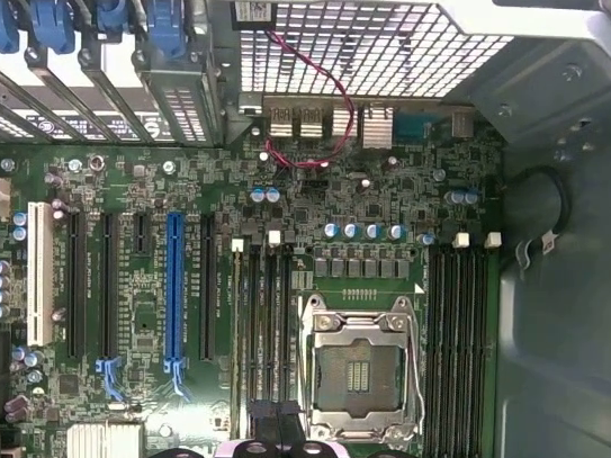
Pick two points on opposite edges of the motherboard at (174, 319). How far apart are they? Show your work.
Physical size: about 31.8 cm
Opposite edges: (1, 327), (496, 306)
Apparent size = sqrt((496 - 1)^2 + (327 - 306)^2) = 495 px
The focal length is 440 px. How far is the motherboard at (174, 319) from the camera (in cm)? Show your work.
Depth = focal length * physical size / apparent size = 440 * 31.8 / 495 = 28.3 cm
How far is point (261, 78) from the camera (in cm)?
22.5
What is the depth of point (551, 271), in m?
0.242
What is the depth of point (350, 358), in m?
0.282
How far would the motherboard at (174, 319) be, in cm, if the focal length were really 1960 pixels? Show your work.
Depth = focal length * physical size / apparent size = 1960 * 31.8 / 495 = 125.9 cm
